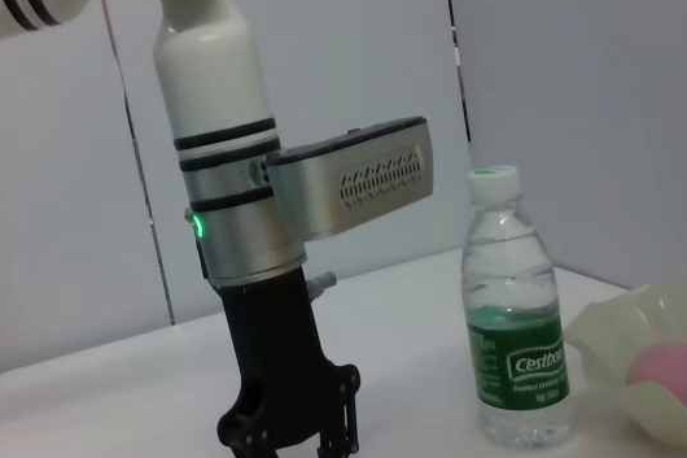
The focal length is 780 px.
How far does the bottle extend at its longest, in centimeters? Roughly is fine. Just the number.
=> 18
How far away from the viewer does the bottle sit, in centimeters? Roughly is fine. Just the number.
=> 49
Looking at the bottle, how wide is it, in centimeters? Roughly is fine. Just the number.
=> 6
